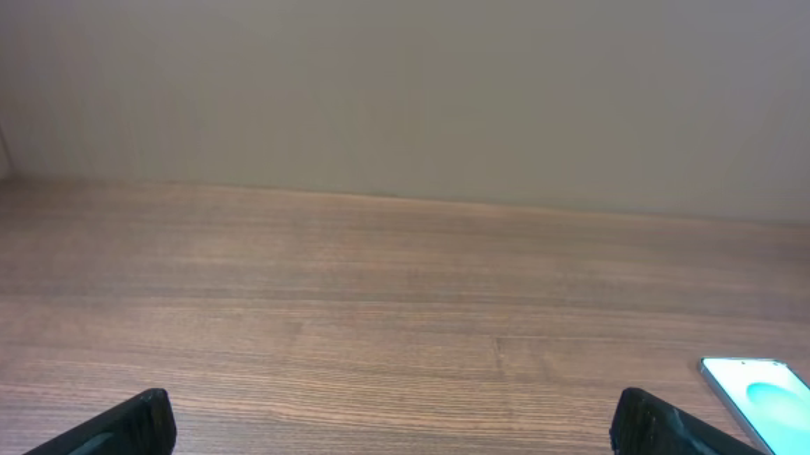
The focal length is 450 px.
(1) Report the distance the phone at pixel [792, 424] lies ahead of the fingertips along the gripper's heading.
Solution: 15.5 cm
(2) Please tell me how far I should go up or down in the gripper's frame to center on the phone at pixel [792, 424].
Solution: 17.1 cm down
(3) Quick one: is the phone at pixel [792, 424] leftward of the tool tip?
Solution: no
